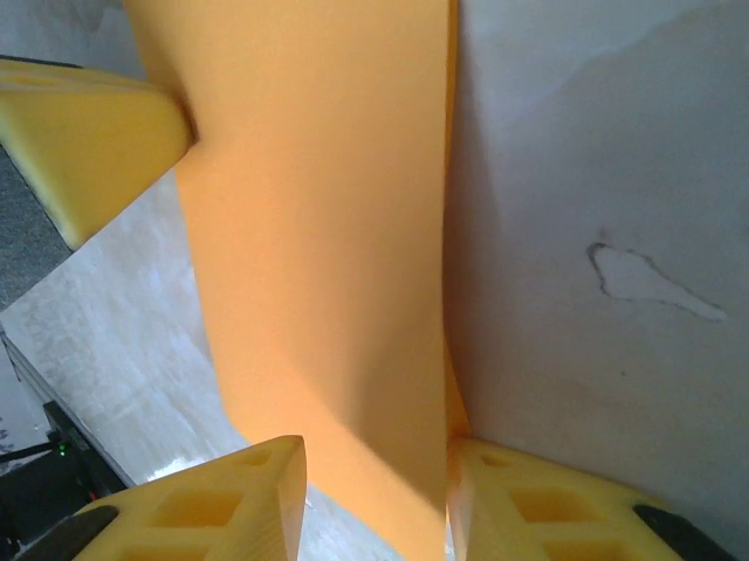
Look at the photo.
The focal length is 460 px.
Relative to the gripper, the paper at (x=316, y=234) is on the left.
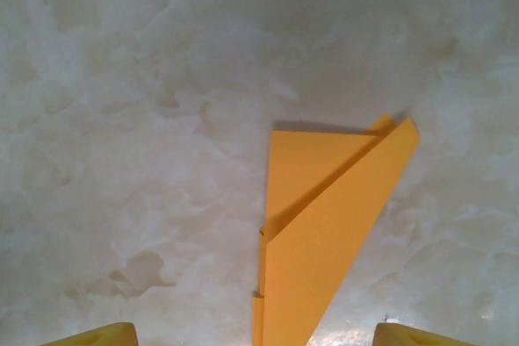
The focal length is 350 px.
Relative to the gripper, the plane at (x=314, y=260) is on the right.
